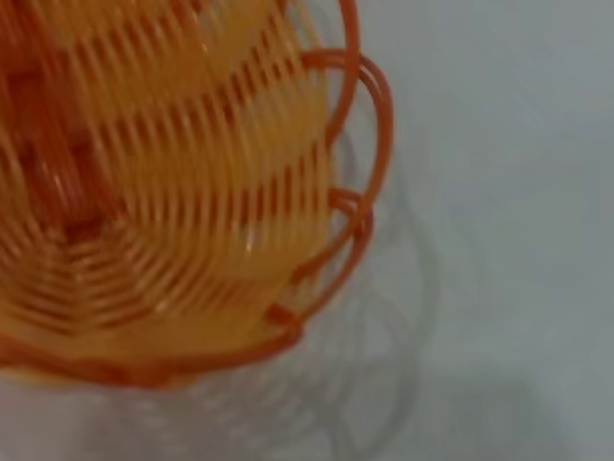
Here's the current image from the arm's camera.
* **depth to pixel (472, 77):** 31.0 cm
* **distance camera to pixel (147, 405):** 24.8 cm
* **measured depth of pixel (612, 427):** 27.0 cm
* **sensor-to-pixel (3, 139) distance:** 25.9 cm
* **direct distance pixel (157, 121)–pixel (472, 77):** 8.6 cm
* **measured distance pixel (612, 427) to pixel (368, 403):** 5.4 cm
